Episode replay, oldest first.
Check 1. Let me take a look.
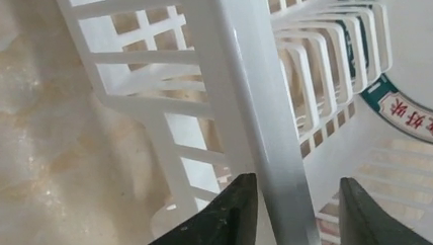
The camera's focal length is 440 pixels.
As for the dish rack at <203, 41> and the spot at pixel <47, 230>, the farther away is the spot at pixel <47, 230>.
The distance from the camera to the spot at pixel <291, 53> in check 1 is 28.1 cm.
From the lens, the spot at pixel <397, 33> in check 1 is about 34.2 cm away.
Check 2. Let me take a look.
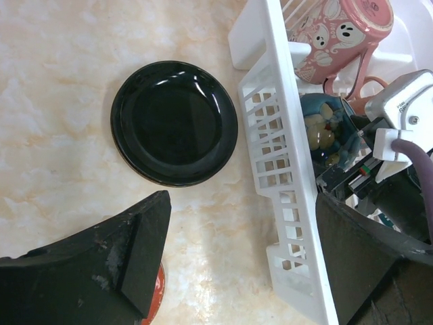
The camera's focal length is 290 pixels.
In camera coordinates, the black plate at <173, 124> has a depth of 36.3 cm.
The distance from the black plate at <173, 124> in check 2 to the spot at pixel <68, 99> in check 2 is 11.7 cm.
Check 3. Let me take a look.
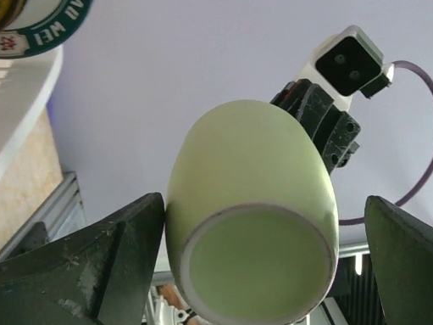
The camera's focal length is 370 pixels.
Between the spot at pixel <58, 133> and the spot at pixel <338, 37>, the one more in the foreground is the spot at pixel <338, 37>.
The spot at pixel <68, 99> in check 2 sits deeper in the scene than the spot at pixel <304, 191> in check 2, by 7.1 cm.
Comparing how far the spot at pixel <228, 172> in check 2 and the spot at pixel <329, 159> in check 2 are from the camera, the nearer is the spot at pixel <329, 159> in check 2.
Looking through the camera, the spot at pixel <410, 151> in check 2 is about 16.1 cm away.
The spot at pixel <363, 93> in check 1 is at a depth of 37.2 cm.
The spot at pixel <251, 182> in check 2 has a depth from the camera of 40.7 cm.
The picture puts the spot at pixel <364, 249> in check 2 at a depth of 8.6 cm.
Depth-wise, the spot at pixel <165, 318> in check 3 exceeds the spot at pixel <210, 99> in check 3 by 78.9 cm.
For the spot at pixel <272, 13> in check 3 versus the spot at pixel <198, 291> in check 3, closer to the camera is the spot at pixel <198, 291> in check 3.
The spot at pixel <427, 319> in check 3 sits 8.6 cm from the camera.
